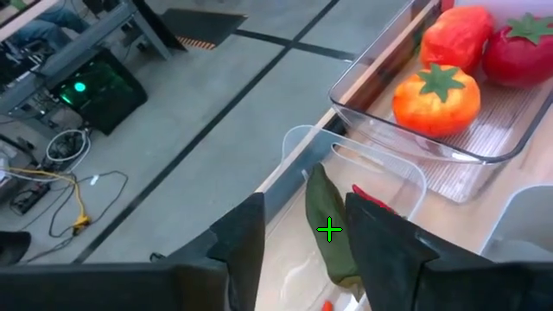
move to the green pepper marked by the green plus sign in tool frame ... Right 0.036m; down 0.096m; forward 0.127m.
